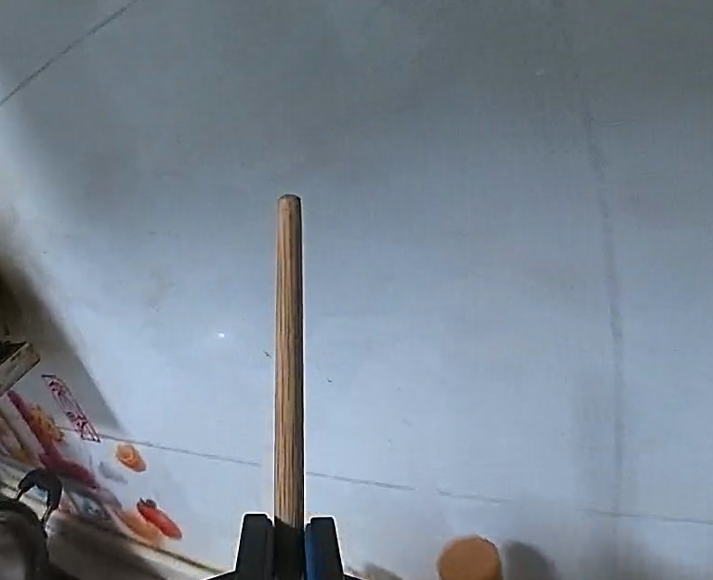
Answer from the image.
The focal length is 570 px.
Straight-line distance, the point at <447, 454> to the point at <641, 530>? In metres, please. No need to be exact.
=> About 0.12 m.
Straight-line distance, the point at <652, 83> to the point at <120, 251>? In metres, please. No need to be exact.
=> About 0.31 m.
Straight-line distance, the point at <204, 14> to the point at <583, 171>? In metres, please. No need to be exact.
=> About 0.18 m.
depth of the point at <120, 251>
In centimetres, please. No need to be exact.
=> Estimated at 35 cm.
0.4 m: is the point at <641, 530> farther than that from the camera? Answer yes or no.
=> No.
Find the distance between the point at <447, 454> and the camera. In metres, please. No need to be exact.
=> Around 0.31 m.
